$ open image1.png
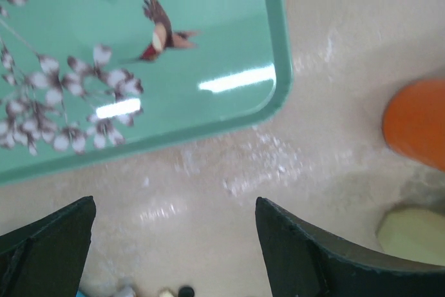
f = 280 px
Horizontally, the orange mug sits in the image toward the right.
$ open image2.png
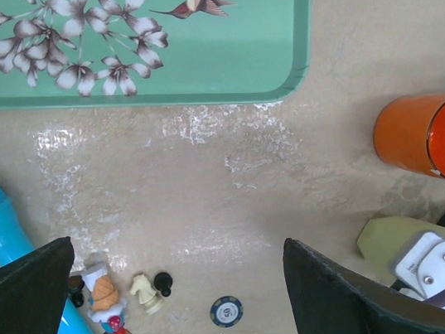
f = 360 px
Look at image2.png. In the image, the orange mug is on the right.
